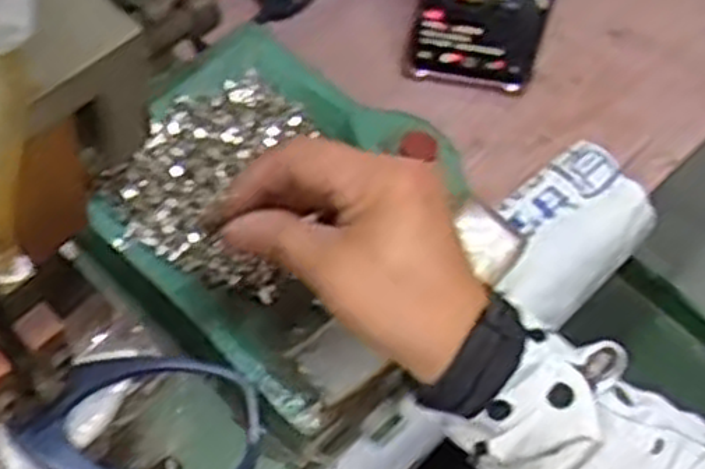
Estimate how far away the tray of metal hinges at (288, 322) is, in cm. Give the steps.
Edges: (91, 199), (389, 374)
Physical size: about 16.9 cm
Apparent size = sqrt((389 - 91)^2 + (374 - 199)^2) = 346 px
Focal length: about 950 px
Distance = focal length * physical size / apparent size = 950 * 16.9 / 346 = 46.4 cm
